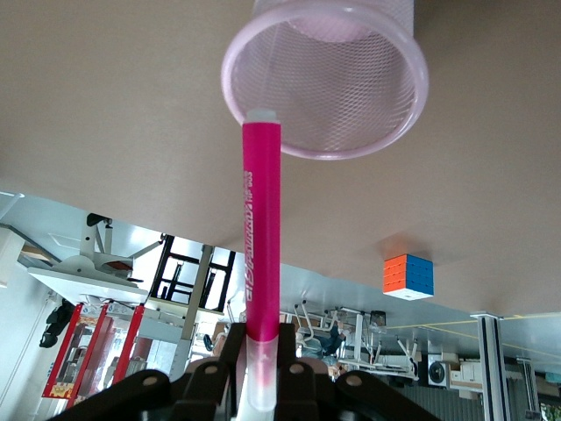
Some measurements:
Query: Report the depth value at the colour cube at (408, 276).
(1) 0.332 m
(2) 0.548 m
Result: 2
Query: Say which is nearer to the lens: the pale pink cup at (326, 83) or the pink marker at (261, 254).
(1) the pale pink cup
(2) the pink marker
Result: 2
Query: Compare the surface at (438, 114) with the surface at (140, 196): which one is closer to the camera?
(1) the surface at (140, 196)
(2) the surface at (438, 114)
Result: 2
